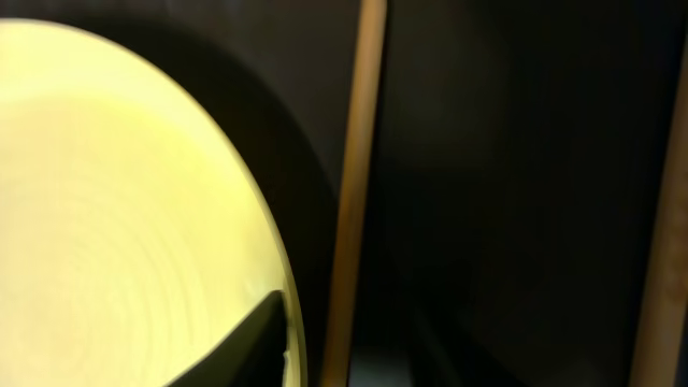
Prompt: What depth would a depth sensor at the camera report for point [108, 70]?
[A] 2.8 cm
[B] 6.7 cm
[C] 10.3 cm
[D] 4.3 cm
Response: [C]

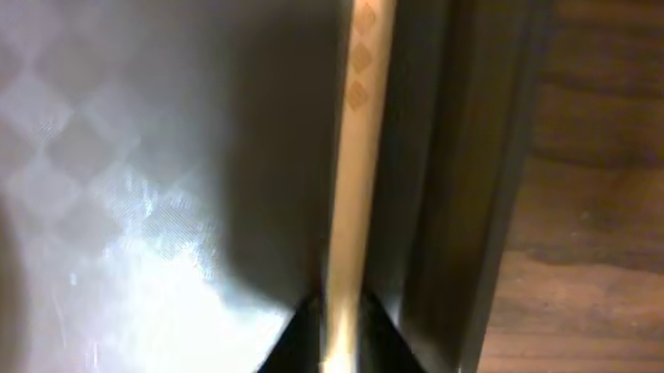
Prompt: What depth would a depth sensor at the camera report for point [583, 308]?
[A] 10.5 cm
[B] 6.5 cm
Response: [A]

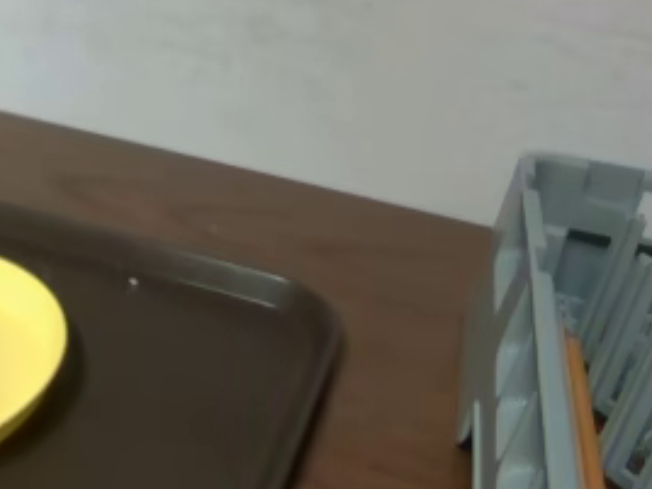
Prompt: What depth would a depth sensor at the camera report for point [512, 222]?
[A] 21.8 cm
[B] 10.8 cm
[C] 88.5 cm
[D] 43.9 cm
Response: [D]

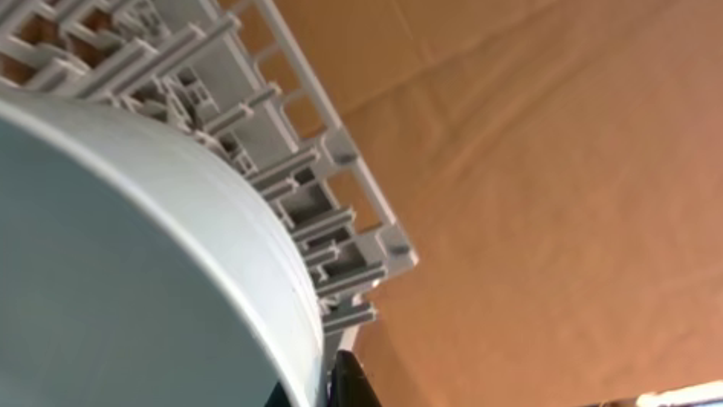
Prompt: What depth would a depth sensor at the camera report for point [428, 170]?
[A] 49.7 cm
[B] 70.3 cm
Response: [A]

